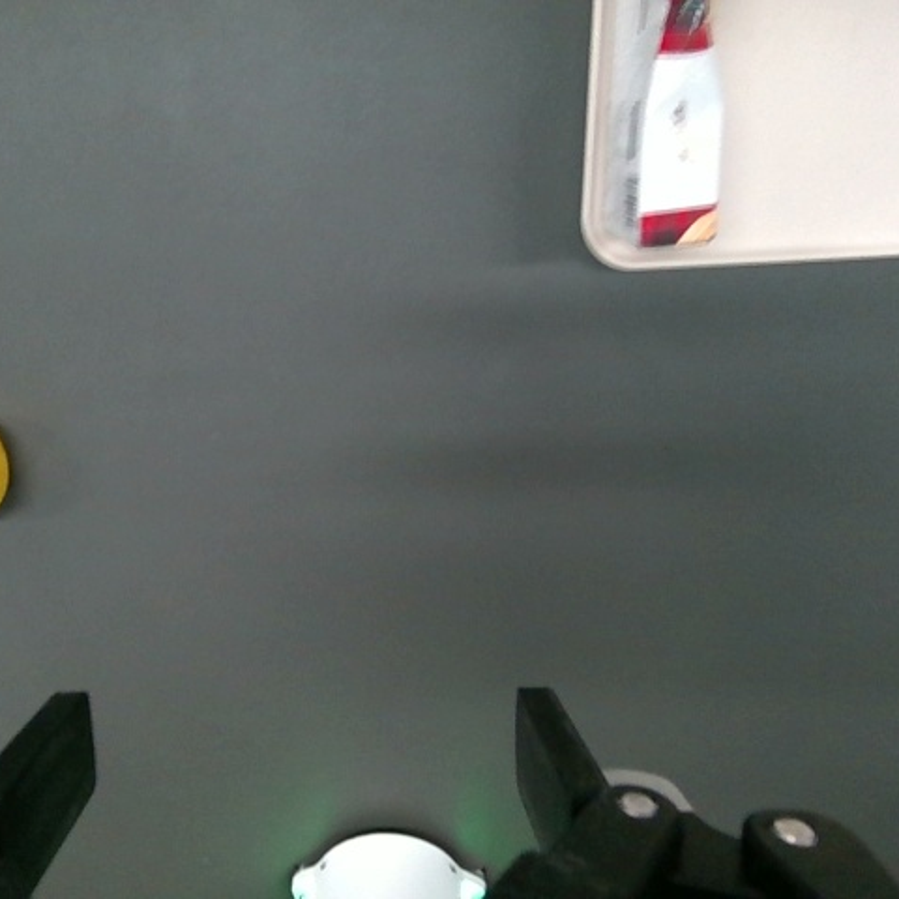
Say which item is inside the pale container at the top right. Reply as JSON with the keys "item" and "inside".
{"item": "red and white package", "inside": "pale tray"}

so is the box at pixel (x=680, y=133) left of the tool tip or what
nope

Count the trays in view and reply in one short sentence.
There is one tray in view.

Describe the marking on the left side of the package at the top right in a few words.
a barcode with dark stripes

